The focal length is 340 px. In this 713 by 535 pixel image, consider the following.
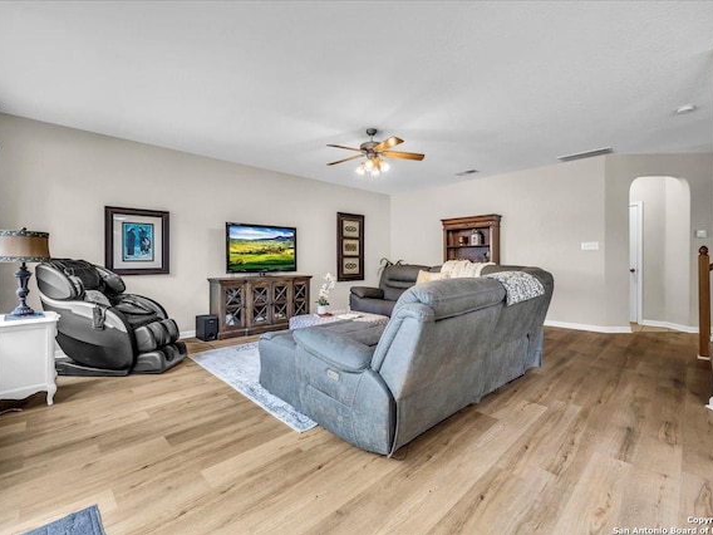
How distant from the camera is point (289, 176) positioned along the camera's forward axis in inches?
222

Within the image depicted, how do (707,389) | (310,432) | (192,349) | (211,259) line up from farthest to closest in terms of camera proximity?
(211,259) → (192,349) → (707,389) → (310,432)

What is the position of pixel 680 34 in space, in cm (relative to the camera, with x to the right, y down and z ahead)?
(206, -148, 217)

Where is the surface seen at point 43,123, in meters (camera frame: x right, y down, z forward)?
(-3.27, -1.50, 3.58)

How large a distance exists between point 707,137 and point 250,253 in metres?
5.90

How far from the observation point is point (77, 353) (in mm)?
3086

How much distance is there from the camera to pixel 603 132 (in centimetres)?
382

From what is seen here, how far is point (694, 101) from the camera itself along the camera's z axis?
3081 mm

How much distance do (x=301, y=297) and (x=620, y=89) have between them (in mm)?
4356

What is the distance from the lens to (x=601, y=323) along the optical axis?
483 cm

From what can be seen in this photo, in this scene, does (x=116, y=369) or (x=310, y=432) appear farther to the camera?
(x=116, y=369)

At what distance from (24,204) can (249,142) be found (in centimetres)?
235

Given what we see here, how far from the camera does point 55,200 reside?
3.64 meters

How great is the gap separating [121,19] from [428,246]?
5.64 meters

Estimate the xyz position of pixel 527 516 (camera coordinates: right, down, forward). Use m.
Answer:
(0.71, 1.03, 1.41)

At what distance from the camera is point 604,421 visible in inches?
87.7

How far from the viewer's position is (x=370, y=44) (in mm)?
2267

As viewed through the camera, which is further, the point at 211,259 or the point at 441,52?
the point at 211,259

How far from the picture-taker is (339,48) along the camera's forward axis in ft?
7.57

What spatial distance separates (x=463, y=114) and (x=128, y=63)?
9.38 feet

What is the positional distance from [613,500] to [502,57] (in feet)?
8.76

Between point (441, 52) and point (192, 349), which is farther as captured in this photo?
point (192, 349)

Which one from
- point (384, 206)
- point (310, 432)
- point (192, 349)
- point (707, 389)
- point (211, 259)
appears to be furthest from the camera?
point (384, 206)
